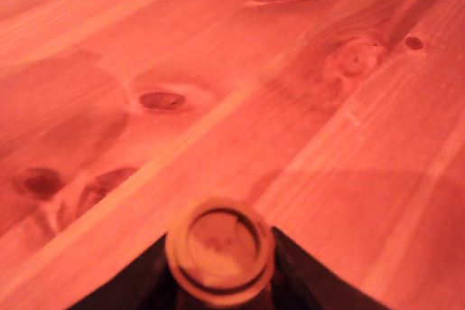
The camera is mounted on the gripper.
Do you know how wide the small brown coffee capsule is (centimeters)?
2.8 cm
